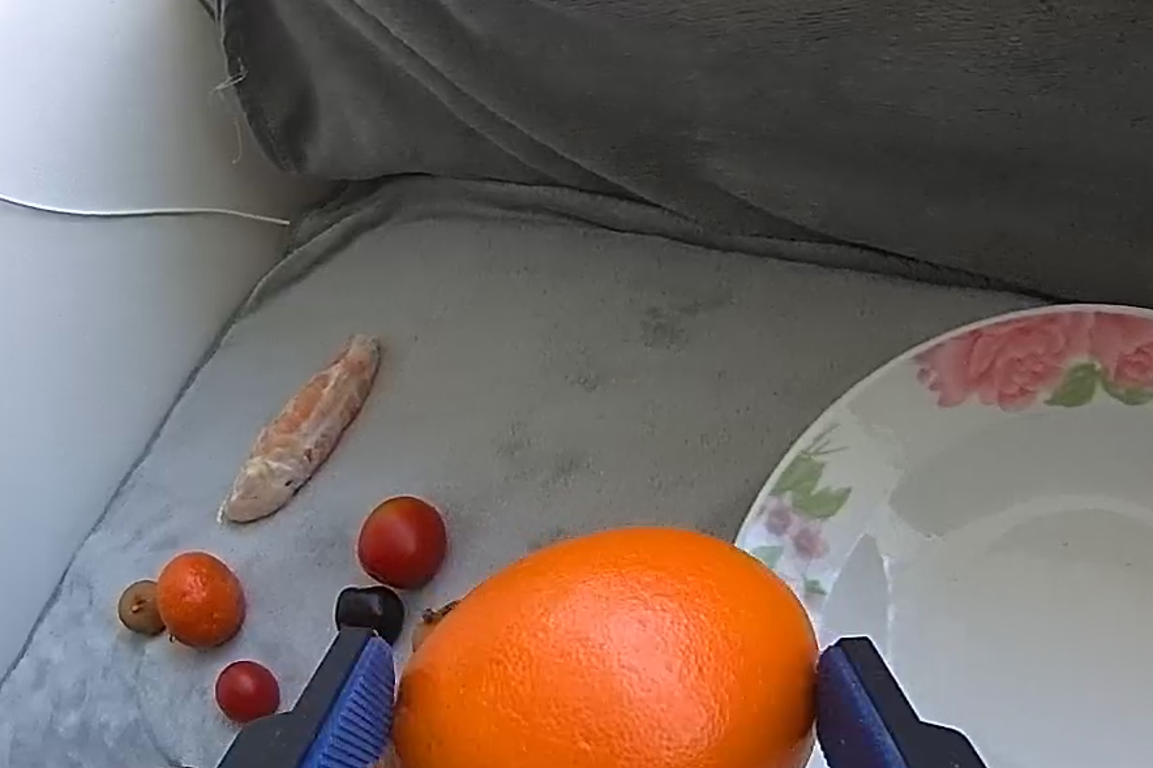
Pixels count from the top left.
| the small red fruit located at column 406, row 533 real width | 32 millimetres |
| sensor-to-white flowered plate located at column 1115, row 545 distance | 177 millimetres |
